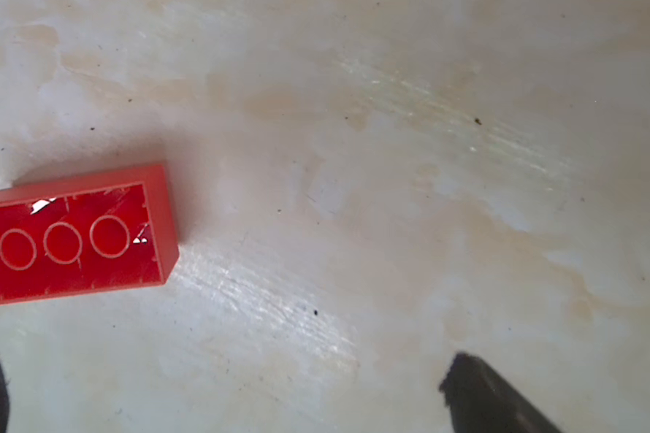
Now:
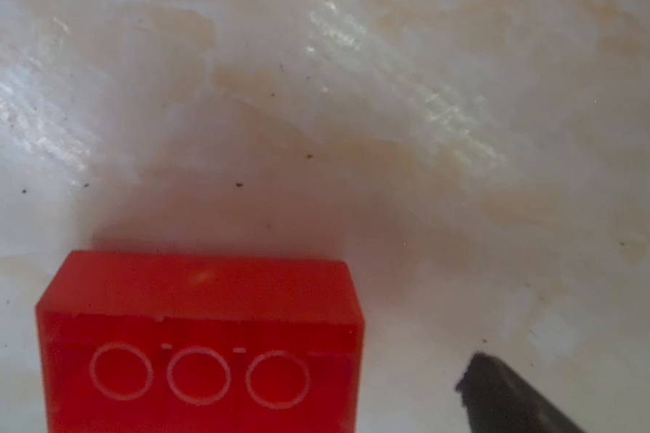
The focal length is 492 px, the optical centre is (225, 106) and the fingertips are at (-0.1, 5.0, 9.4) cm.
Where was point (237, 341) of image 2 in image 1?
[80, 213]
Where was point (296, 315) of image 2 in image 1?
[110, 186]
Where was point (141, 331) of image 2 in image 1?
[24, 217]
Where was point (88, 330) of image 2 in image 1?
out of view
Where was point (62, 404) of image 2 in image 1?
out of view
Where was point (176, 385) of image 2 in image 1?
[50, 252]
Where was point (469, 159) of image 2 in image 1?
[228, 80]
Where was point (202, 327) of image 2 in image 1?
[58, 207]
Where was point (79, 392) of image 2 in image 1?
out of view
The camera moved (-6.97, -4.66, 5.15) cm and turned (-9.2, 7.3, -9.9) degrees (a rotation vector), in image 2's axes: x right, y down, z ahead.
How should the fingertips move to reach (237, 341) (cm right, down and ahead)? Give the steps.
Same point in image 1: (80, 213)
Lens distortion: small
Without the rotation = (80, 213) rotated by (9.2, -7.3, 9.9) degrees = (2, 103)
Disparity in y = 103 - 341 = -238 px
Pixels from centre = 103 - 106 = -3 px
Depth = (focal length · move down - pixels from centre · move ahead) / disparity = (492 · (-4.66) - (-3) · 5.15) / (-238) = (-2292.72 - (-15.45)) / (-238) = -2277.27 / (-238) = 9.6 cm
Right of the camera ≈ 0.2 cm
Down from the camera ≈ 4.3 cm
Offset = (right, down, depth) - fingertips = (0.2, 4.3, 9.6) - (-0.1, 5.0, 9.4) = (0.3, -0.7, 0.2) cm
Would closing now pinch that exact spot? yes
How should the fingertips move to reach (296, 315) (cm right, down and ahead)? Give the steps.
Same point in image 1: (110, 186)
Lens distortion: small
Without the rotation = (110, 186) rotated by (9.2, -7.3, 9.9) degrees = (37, 81)
Disparity in x = 37 - 296 = -259 px
Pixels from centre = 37 - 225 = -188 px
Depth = (focal length · move right - pixels from centre · move ahead) / disparity = (492 · (-6.97) - (-188) · 5.15) / (-259) = (-3429.24 - (-968.2)) / (-259) = -2461.04 / (-259) = 9.5 cm
Right of the camera ≈ 1.4 cm
Down from the camera ≈ 3.8 cm
Offset = (right, down, depth) - fingertips = (1.4, 3.8, 9.5) - (-0.1, 5.0, 9.4) = (1.5, -1.2, 0.1) cm
Would closing now pinch that exact spot? maybe
